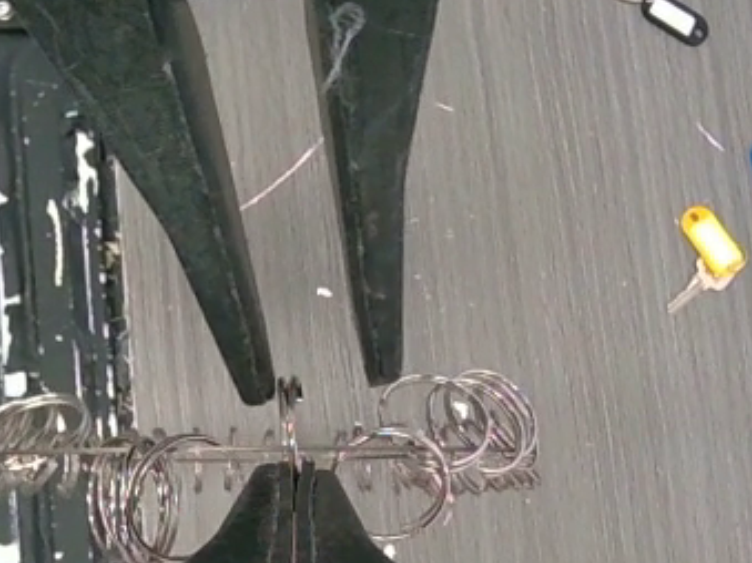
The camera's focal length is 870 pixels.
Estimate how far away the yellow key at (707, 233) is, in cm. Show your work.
Real size ~ 5.0 cm
Opposite edges: (692, 206), (732, 275)
Apparent size = sqrt((732 - 692)**2 + (275 - 206)**2) = 80 px
Depth = focal length * real size / apparent size = 870 * 5.0 / 80 = 54.4 cm
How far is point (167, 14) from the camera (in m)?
0.114
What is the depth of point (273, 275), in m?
0.511
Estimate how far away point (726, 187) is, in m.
0.551
